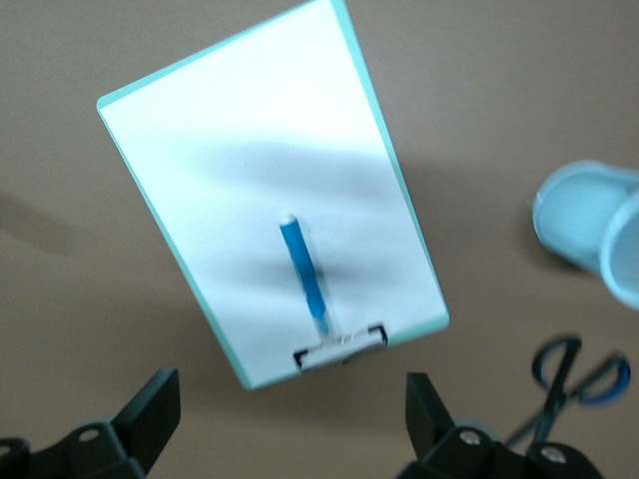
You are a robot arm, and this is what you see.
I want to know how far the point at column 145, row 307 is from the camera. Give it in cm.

38.1

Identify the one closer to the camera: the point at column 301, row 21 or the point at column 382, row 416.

point at column 301, row 21

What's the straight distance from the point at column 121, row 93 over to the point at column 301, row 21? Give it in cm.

16.1

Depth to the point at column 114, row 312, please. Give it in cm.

38.4

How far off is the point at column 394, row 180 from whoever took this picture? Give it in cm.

33.9

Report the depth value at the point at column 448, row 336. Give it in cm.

38.4

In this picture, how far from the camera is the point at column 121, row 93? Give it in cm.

32.2

